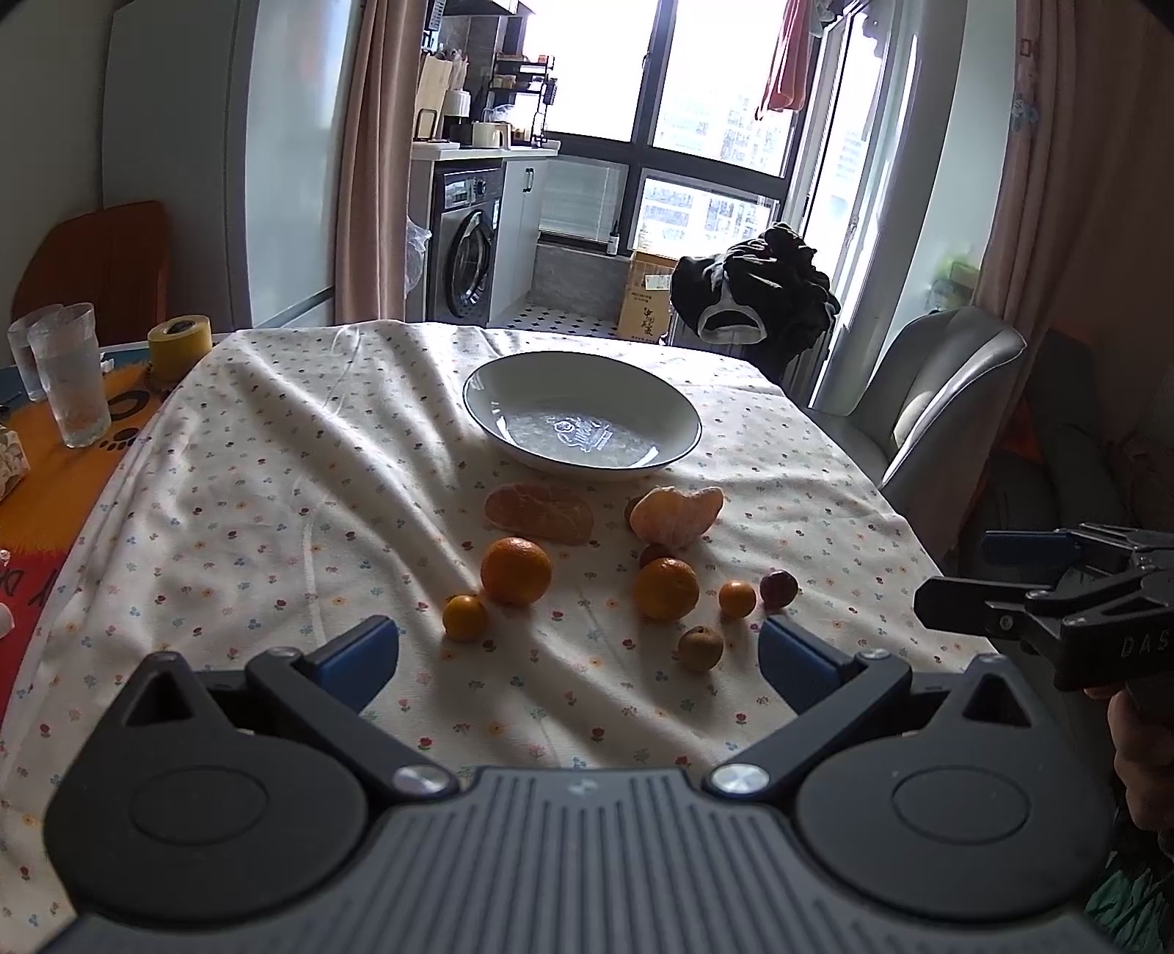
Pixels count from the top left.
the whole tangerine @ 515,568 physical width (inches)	1.6
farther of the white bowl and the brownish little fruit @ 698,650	white bowl
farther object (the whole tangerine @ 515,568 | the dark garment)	dark garment
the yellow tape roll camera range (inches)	18.1
